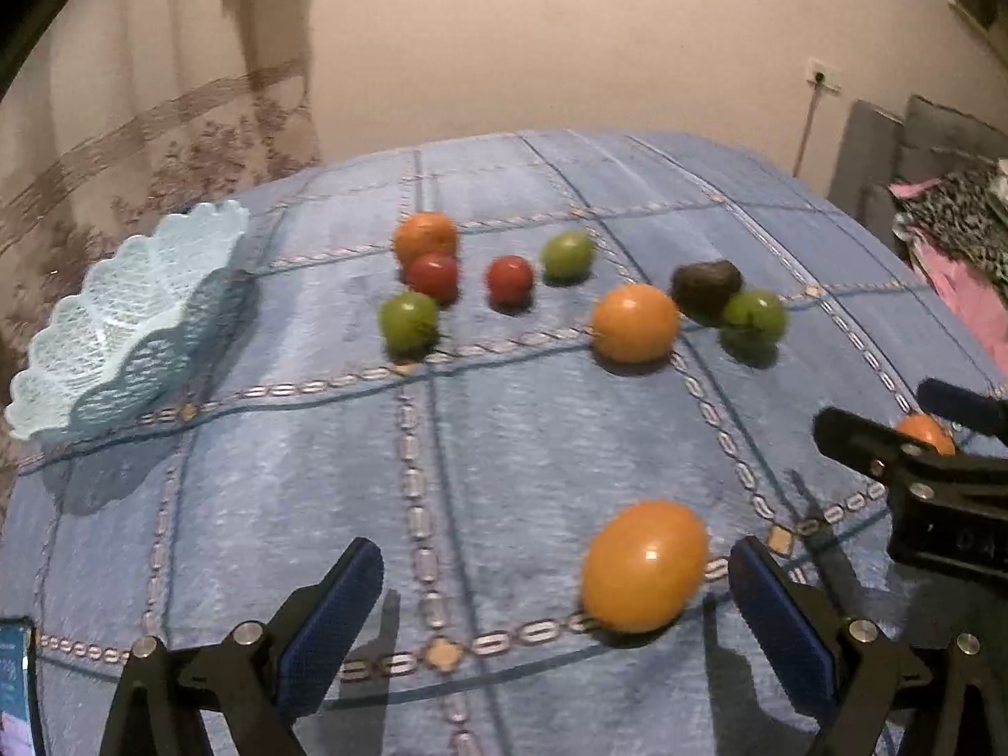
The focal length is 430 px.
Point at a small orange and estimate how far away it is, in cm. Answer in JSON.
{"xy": [635, 322], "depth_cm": 17.9}
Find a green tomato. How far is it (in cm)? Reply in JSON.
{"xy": [408, 319], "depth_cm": 18.3}
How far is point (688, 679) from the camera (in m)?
0.11
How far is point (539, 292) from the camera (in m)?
0.23
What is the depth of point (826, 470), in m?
0.16
